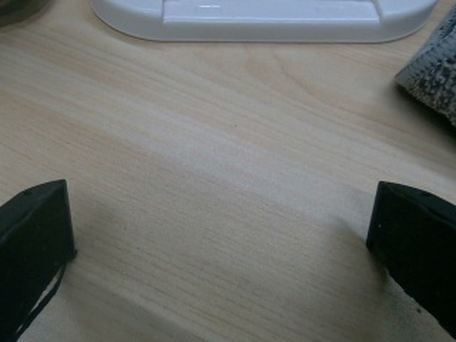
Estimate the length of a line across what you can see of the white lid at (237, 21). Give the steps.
Physical span: about 14.3 cm
Edges: (104, 21), (425, 21)
Apparent span = 425 - 104 = 321 px
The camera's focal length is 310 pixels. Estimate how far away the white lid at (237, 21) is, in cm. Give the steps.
Depth = focal length * physical span / apparent span = 310 * 14.3 / 321 = 13.8 cm
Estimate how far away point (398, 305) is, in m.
0.089
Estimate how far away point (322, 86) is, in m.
0.128
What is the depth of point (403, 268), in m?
0.076
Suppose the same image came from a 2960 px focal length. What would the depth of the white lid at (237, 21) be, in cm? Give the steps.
Depth = focal length * physical span / apparent span = 2960 * 14.3 / 321 = 131.9 cm
